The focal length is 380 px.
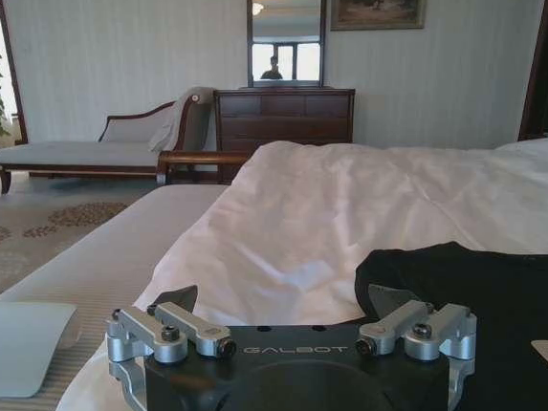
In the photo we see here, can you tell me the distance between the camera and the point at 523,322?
0.403 meters

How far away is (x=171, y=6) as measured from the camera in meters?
3.413

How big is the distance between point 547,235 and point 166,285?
2.054ft

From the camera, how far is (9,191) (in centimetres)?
335.0

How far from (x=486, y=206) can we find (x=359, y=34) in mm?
3013

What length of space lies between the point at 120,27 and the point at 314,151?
293.7 cm

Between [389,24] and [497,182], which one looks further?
[389,24]

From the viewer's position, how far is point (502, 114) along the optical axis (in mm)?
3484

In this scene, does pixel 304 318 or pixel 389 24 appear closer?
pixel 304 318

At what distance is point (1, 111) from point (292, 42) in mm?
4096

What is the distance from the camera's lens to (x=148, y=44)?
11.554 feet

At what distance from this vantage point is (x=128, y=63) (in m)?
3.582

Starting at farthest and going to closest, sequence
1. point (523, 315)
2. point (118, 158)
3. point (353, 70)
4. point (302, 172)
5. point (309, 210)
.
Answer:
1. point (353, 70)
2. point (118, 158)
3. point (302, 172)
4. point (309, 210)
5. point (523, 315)

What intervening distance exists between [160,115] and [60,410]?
356.2cm

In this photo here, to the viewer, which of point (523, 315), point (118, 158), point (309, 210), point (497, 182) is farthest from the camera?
point (118, 158)

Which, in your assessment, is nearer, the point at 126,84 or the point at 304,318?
the point at 304,318

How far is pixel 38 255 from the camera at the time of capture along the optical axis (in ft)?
6.642

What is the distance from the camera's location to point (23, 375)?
0.527 m

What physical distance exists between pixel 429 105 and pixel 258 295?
11.642 feet

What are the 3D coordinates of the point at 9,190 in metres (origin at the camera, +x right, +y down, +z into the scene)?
(-2.413, -0.135, 3.341)

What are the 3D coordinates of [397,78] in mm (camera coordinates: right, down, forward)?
(1124, -1156, 3463)

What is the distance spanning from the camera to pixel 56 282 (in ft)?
2.741

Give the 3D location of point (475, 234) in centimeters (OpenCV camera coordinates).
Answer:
(33.9, 4.9, 64.1)
